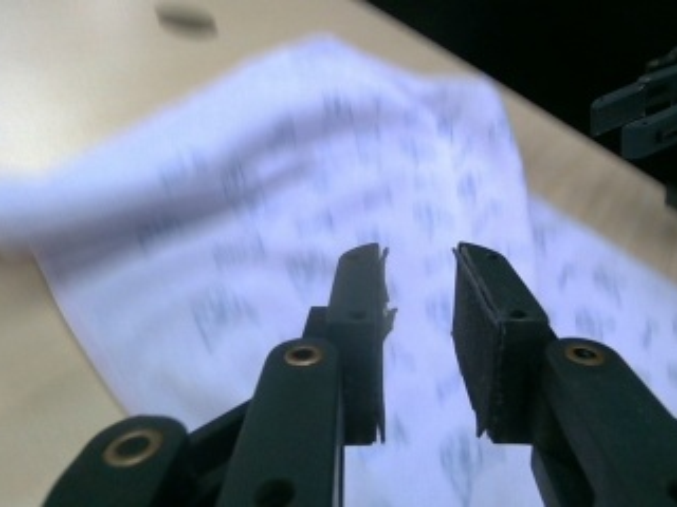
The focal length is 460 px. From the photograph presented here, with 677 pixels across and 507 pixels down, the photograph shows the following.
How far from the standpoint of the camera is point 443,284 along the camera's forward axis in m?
0.269

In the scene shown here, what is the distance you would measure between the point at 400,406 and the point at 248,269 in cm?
10.2

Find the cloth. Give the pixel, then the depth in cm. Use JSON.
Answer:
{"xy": [276, 199], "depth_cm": 28.2}

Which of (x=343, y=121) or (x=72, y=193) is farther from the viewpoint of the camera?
(x=343, y=121)

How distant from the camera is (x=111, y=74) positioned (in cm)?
32.7

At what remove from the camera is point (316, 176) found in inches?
12.14

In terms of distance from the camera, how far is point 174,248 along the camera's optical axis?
0.238m

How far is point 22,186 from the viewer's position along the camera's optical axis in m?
0.242

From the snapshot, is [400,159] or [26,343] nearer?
[26,343]

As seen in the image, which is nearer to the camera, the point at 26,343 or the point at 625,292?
the point at 26,343

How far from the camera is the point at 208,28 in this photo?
0.414 m

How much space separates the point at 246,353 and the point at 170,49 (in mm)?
279

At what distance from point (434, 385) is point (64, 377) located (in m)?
0.157

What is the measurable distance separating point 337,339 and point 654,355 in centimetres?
28.4

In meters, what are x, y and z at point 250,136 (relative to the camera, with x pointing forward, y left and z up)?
(0.310, 0.057, 0.078)

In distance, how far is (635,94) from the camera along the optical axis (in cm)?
30.0

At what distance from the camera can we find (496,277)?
0.089 meters

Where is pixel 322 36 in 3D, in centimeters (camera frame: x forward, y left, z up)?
(46.7, 1.5, 22.0)
